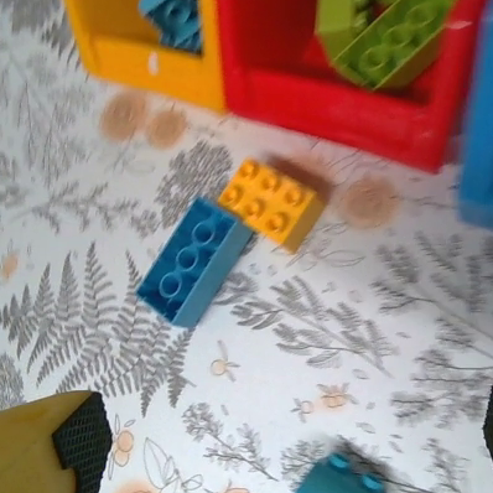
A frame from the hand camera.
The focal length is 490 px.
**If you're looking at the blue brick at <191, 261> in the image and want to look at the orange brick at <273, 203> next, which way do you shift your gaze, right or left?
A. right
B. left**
A.

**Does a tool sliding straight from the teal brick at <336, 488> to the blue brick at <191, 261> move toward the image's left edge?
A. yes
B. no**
A.

